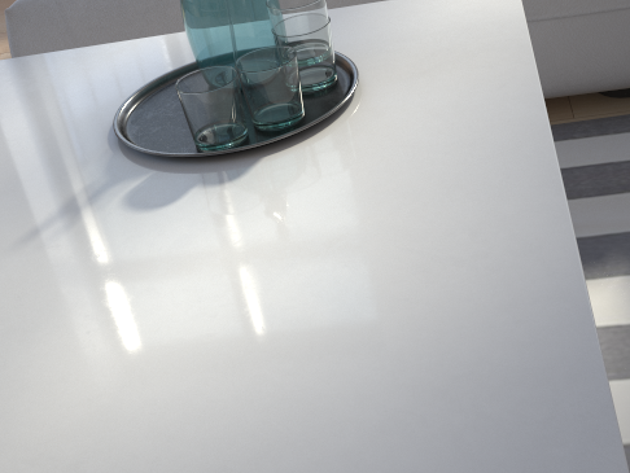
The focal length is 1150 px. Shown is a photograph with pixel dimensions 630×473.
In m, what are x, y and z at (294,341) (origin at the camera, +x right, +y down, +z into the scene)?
(-0.02, 0.10, 1.04)

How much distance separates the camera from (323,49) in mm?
1481

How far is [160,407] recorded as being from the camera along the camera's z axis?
0.99 metres

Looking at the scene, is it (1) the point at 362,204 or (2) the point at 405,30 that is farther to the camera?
(2) the point at 405,30

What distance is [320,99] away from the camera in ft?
4.86

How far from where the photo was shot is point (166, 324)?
1.10 m

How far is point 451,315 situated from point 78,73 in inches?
36.0

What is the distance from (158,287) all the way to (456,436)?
0.40 metres

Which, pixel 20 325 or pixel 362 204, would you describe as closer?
pixel 20 325

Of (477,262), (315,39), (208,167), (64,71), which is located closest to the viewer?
(477,262)

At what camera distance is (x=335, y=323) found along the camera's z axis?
3.45 ft

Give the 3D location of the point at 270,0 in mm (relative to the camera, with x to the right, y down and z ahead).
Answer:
(-58, -305, 1492)

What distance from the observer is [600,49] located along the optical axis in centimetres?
216

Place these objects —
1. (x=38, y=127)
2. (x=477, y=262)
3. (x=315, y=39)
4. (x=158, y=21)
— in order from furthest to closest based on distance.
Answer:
1. (x=158, y=21)
2. (x=38, y=127)
3. (x=315, y=39)
4. (x=477, y=262)

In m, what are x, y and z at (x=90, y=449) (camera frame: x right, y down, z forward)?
(-0.19, 0.18, 0.96)

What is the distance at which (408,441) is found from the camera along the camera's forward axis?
89 cm

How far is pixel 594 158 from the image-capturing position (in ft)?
6.91

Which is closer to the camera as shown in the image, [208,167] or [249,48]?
[208,167]

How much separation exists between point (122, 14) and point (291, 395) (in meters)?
1.40

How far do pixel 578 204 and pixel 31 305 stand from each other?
43.3 inches

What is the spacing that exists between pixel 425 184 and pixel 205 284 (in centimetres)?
27

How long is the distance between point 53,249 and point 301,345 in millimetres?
378

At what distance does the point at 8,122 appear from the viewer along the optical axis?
1621 mm
